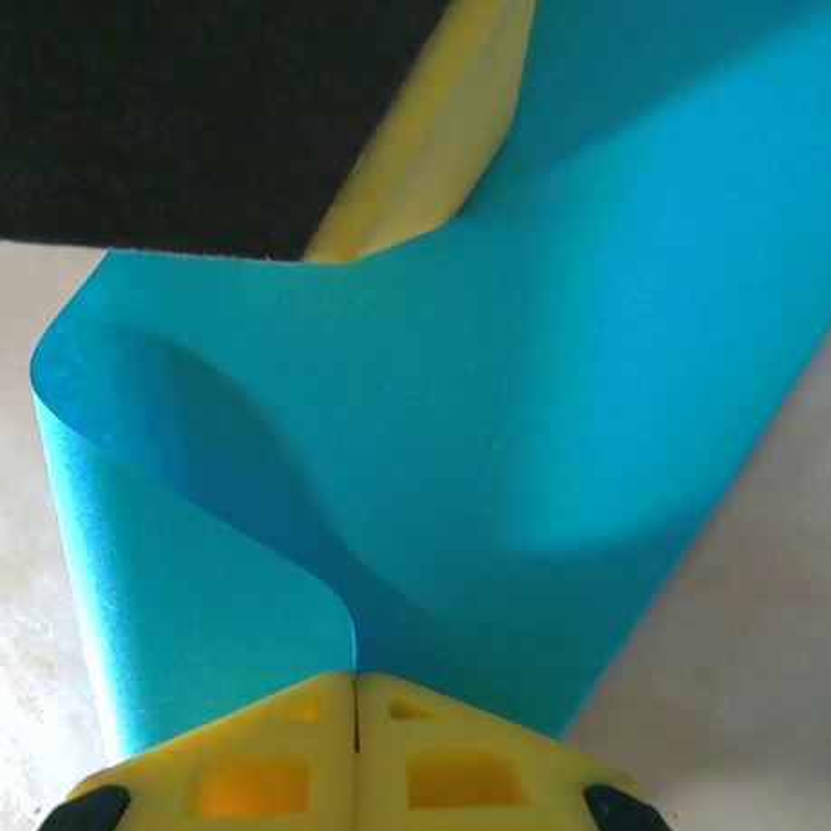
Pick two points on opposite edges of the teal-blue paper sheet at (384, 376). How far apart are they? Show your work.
Physical size ≈ 10.6 cm
Edge pixels: (37, 395), (809, 353)
Size in pixels = √((809 - 37)² + (395 - 353)²) = 773 px
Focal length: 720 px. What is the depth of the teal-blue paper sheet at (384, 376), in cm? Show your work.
Depth = focal length · physical size / size in pixels = 720 · 10.6 / 773 = 9.9 cm
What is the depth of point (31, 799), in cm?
12.9
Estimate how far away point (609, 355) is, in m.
0.086
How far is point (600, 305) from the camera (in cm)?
8.7
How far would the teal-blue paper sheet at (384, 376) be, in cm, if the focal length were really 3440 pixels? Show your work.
Depth = focal length · physical size / size in pixels = 3440 · 10.6 / 773 = 47.2 cm
